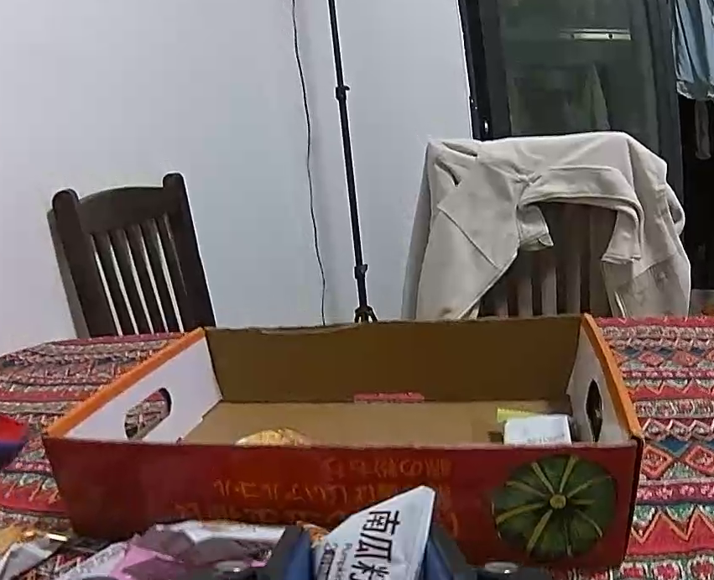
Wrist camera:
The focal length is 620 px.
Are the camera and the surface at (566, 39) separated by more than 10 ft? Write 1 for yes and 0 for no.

0

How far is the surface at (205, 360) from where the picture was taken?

1.8 ft

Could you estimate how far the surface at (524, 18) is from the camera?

6.5 ft

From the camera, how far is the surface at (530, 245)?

4.0 ft

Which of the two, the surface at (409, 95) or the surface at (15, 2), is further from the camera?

the surface at (409, 95)

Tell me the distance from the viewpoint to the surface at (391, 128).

6.4 ft

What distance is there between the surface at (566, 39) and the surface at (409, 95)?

2.0 ft

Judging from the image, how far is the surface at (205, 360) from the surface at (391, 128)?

5.1 ft

